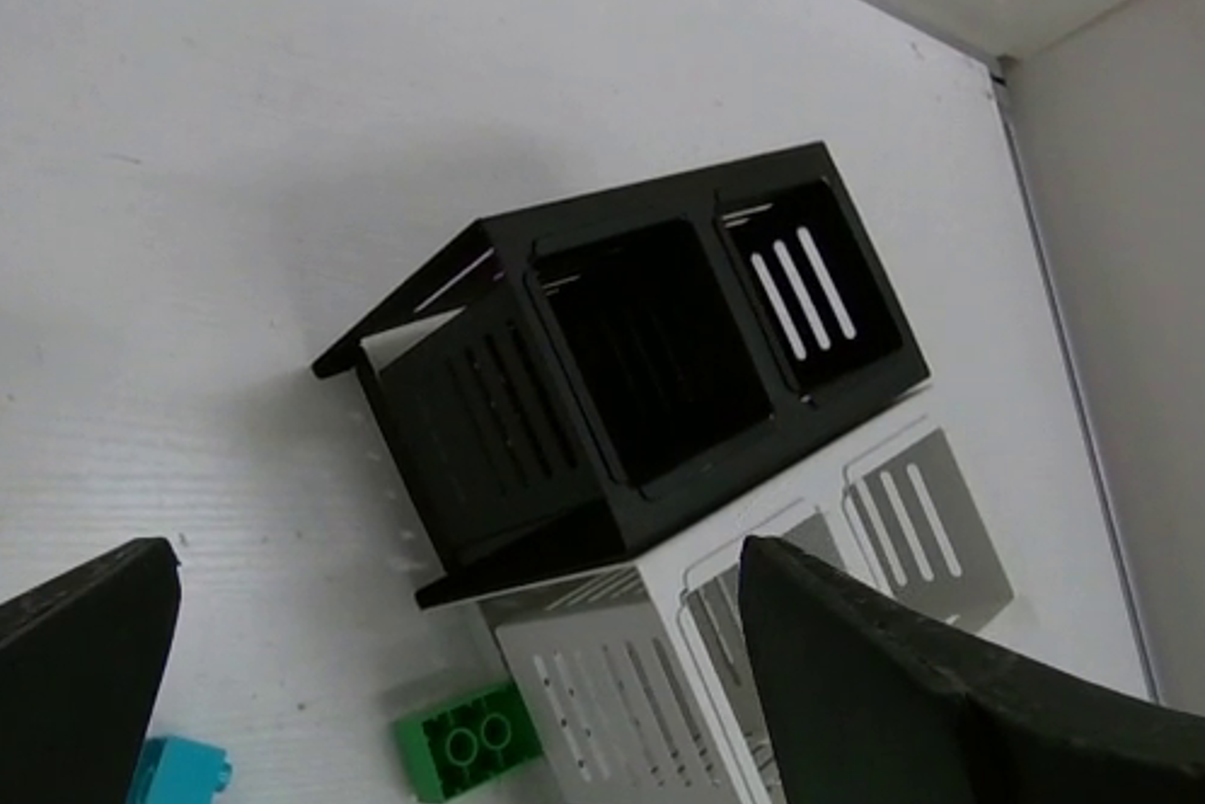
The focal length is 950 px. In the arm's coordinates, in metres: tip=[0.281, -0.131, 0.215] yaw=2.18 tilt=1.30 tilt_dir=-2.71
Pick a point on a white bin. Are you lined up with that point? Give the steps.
White bin: at (627, 696)
Going straight down, the gripper lands at: (145, 689)
Gap right in the image ≈ 0.137 m
Gap up in the image ≈ -0.003 m
Image right, in the arm's axes = (cos(yaw), sin(yaw)) = (cos(2.18), sin(2.18)) = (-0.572, 0.820)
Image up, in the arm's axes = (-sin(yaw), cos(yaw)) = (-0.820, -0.572)
Move = gap right × image right + gap up × image up = 0.137 × (-0.572, 0.820) + (-0.003) × (-0.820, -0.572) = (-0.076, 0.114) m
New position = tip + move = (0.281, -0.131) + (-0.076, 0.114) = (0.205, -0.017) m
Length of the move = √((-0.076)² + 0.114²) = 0.137 m
Lined up (within 0.02 m)? 0.137 ≥ 0.02, so no
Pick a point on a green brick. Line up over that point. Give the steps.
Green brick: at (470, 744)
Going straight down, the gripper lands at: (145, 689)
Gap right in the image ≈ 0.116 m
Gap up in the image ≈ -0.016 m
Image right, in the arm's axes = (cos(yaw), sin(yaw)) = (cos(2.18), sin(2.18)) = (-0.572, 0.820)
Image up, in the arm's axes = (-sin(yaw), cos(yaw)) = (-0.820, -0.572)
Move = gap right × image right + gap up × image up = 0.116 × (-0.572, 0.820) + (-0.016) × (-0.820, -0.572) = (-0.053, 0.104) m
New position = tip + move = (0.281, -0.131) + (-0.053, 0.104) = (0.228, -0.027) m
Length of the move = √((-0.053)² + 0.104²) = 0.117 m
Lined up before moving (within 0.02 m)? 0.117 ≥ 0.02, so no
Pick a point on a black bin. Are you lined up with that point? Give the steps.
Black bin: at (482, 429)
Going straight down, the gripper lands at: (145, 689)
Gap right in the image ≈ 0.085 m
Gap up in the image ≈ 0.083 m
Image right, in the arm's axes = (cos(yaw), sin(yaw)) = (cos(2.18), sin(2.18)) = (-0.572, 0.820)
Image up, in the arm's axes = (-sin(yaw), cos(yaw)) = (-0.820, -0.572)
Move = gap right × image right + gap up × image up = 0.085 × (-0.572, 0.820) + 0.083 × (-0.820, -0.572) = (-0.117, 0.022) m
New position = tip + move = (0.281, -0.131) + (-0.117, 0.022) = (0.164, -0.109) m
Length of the move = √((-0.117)² + 0.022²) = 0.119 m
Lined up (within 0.02 m)? 0.119 ≥ 0.02, so no
